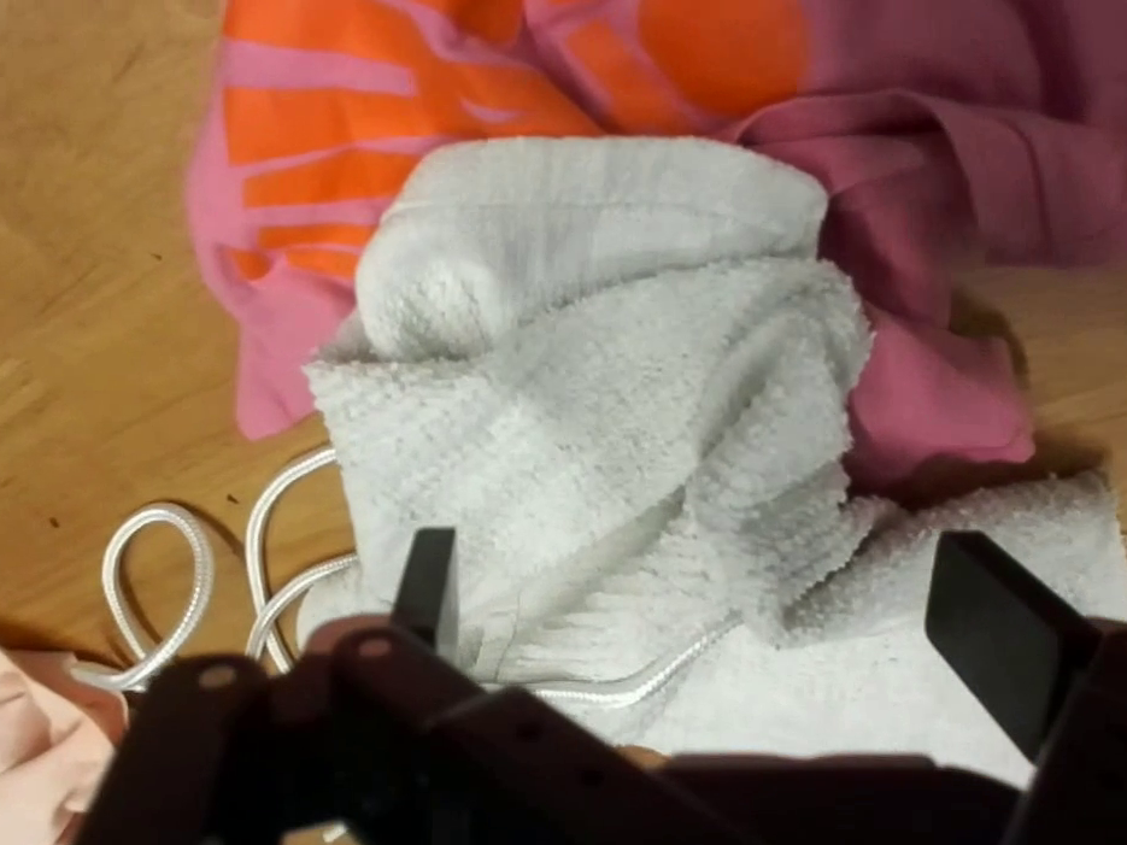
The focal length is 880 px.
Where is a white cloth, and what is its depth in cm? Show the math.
Pixel: (582, 375)
Endpoints: (329, 431), (844, 450)
Size in pixels = √((844 - 329)² + (450 - 431)²) = 515 px
Real size ≈ 11.6 cm
Distance from the camera = focal length · real size / size in pixels = 880 · 11.6 / 515 = 19.8 cm
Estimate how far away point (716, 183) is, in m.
0.181
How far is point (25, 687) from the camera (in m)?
0.414
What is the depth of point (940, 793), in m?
0.091
